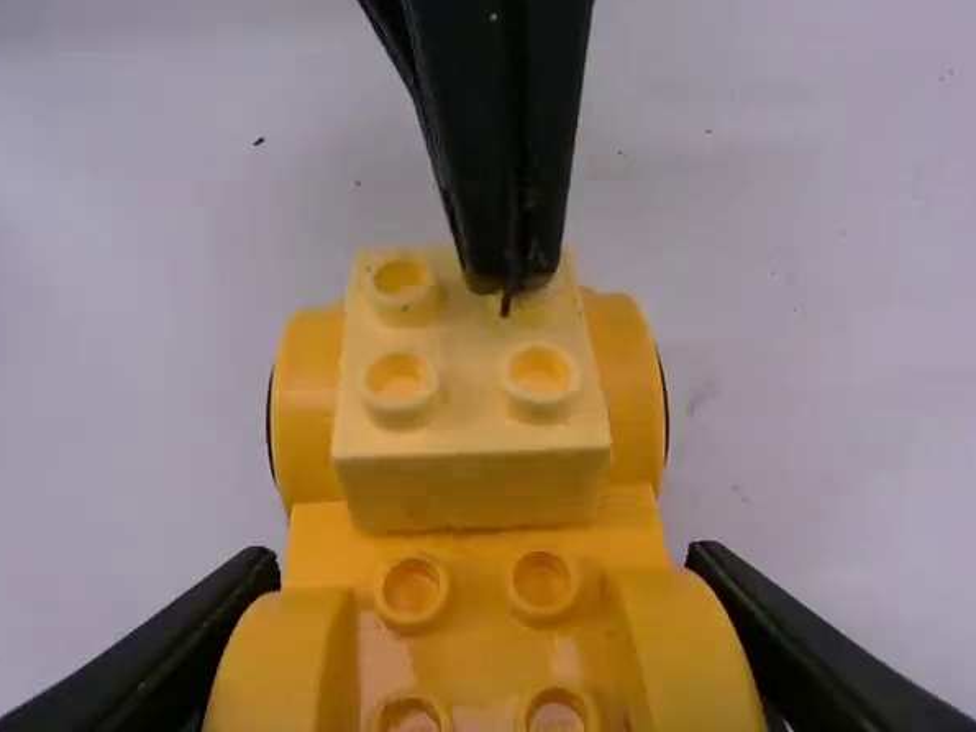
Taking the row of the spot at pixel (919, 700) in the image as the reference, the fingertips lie above it.
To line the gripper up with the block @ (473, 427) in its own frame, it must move 3.0 cm up.
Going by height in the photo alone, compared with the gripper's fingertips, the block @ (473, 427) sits higher.
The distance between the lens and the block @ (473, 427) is 7.7 cm.
